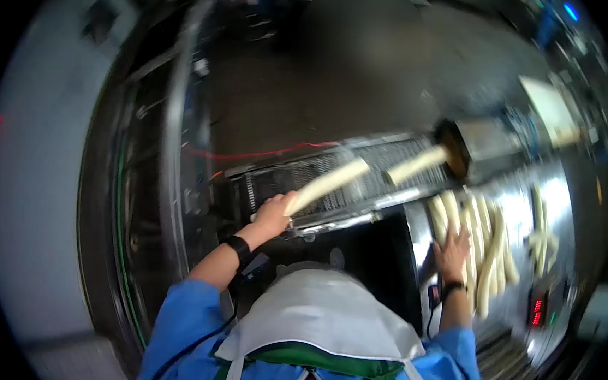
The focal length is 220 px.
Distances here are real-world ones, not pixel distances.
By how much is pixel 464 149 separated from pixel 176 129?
104.1cm

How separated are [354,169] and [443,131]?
1.210ft

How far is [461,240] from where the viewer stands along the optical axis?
1.705 feet

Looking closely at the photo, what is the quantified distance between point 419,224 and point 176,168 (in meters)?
0.838

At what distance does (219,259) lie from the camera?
0.379 meters

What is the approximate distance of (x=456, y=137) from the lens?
0.586 meters

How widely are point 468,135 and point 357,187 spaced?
41.0 centimetres

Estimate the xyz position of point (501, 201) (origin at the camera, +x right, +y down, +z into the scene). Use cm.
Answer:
(73.0, 4.0, 55.2)

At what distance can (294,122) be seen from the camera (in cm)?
171.0

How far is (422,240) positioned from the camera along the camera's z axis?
0.577 metres

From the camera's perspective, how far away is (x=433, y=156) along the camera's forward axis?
25.31 inches

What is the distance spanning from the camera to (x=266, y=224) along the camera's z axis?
19.39 inches

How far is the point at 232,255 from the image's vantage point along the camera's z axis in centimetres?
40.3

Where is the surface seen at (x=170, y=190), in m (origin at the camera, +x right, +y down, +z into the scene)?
(-0.470, -0.002, 0.661)

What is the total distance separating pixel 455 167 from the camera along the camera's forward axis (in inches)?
23.44

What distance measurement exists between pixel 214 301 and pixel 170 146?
640 mm

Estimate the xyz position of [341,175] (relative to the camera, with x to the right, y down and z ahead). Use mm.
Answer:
(108, -42, 629)
